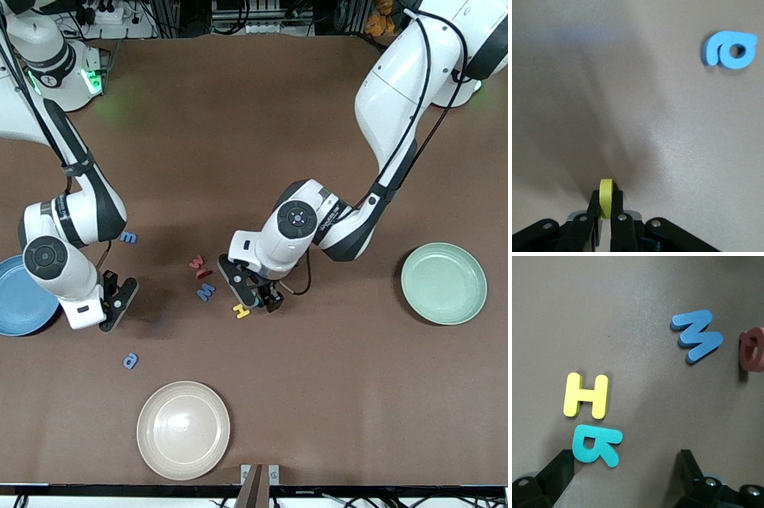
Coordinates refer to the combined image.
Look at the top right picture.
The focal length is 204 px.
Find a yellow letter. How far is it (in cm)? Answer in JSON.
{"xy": [606, 203], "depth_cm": 14.2}
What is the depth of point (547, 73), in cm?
14.5
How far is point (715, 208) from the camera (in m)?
0.164
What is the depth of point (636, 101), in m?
0.149
